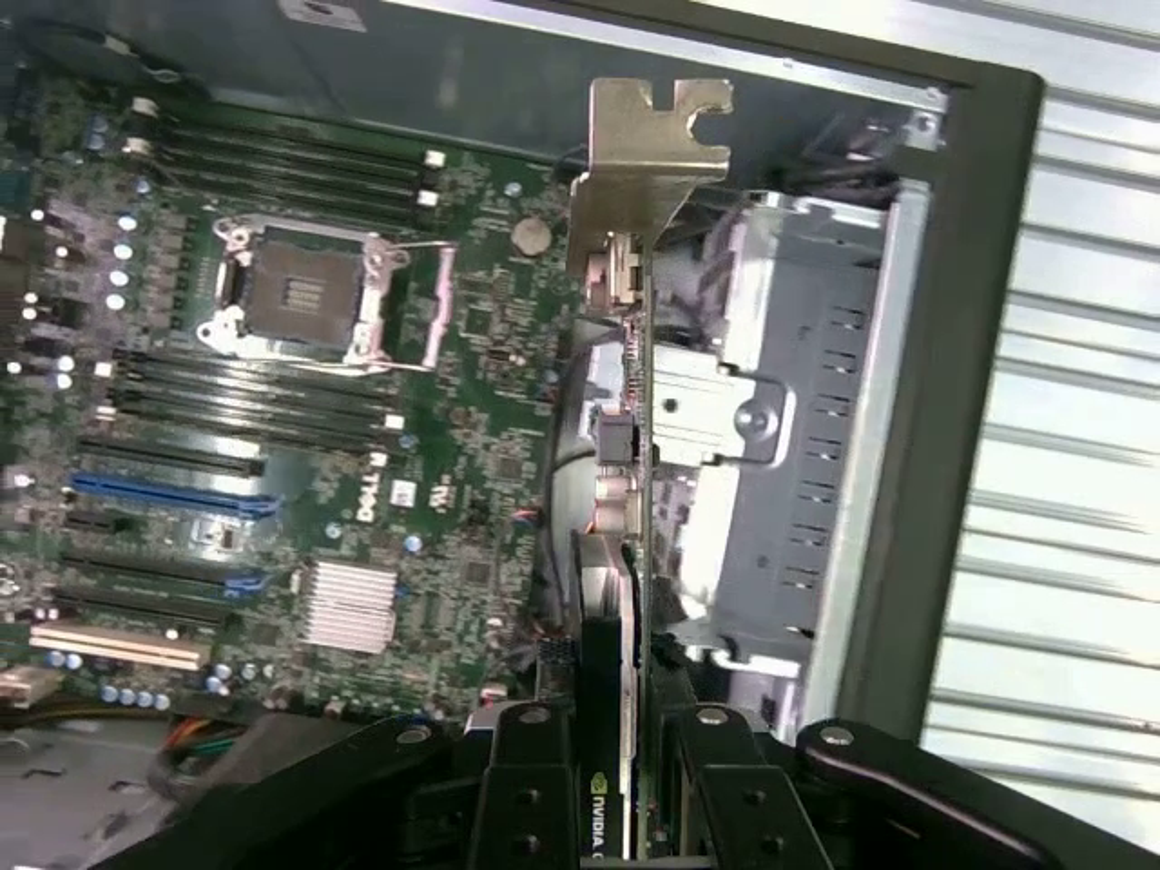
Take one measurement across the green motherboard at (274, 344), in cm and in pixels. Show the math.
Actual size ~ 30.5 cm
Edge pixels: (228, 696), (305, 119)
Size in pixels = sqrt((305 - 228)**2 + (696 - 119)**2) = 582 px
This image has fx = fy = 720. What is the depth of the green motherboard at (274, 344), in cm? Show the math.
Depth = focal length * actual size / size in pixels = 720 * 30.5 / 582 = 37.7 cm
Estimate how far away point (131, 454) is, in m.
0.372
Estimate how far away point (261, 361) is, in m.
0.375
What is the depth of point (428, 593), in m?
0.384
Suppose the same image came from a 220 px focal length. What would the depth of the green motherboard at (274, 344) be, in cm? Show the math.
Depth = focal length * actual size / size in pixels = 220 * 30.5 / 582 = 11.5 cm
